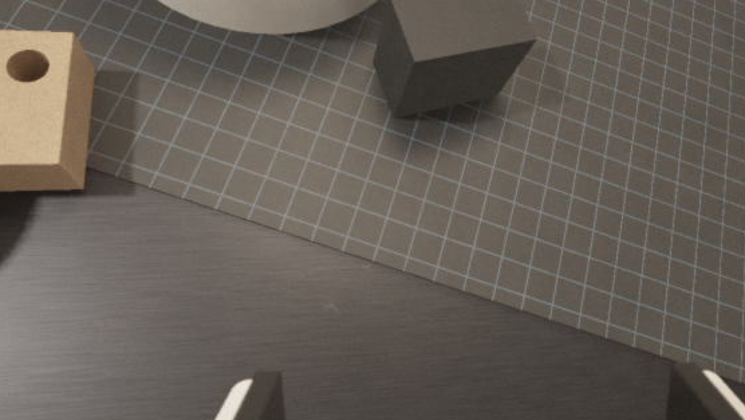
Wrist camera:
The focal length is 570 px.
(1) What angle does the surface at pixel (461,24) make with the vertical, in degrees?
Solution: ~90°
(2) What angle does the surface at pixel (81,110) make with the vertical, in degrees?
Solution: ~0°
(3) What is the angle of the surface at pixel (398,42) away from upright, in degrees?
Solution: ~1°
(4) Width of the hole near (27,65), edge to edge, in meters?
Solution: ~0.02 m
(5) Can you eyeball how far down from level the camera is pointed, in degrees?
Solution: ~71°
